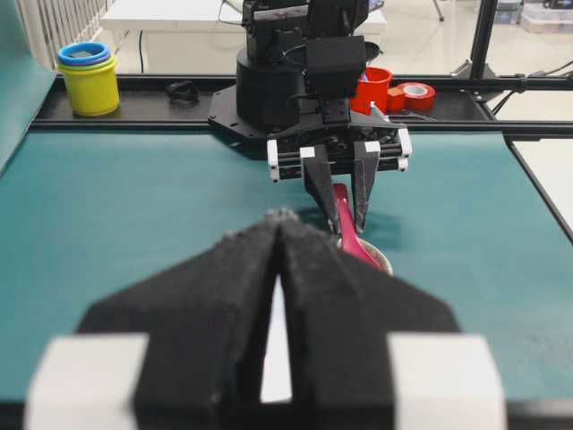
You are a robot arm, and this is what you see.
Can you see the tape roll? Return JSON. Answer: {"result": true}
Guess how far pixel (41, 99) is from the lens. Use cm. Return JSON. Answer: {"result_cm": 83.8}
When you look at this picture and think about how far things are from the camera, which would you say is nearer, the red cup at (374, 87) or pixel (363, 295)? Return JSON. Answer: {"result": "pixel (363, 295)"}
I'd like the distance from the camera to pixel (539, 356). Use cm. Return JSON. Answer: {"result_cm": 48.0}
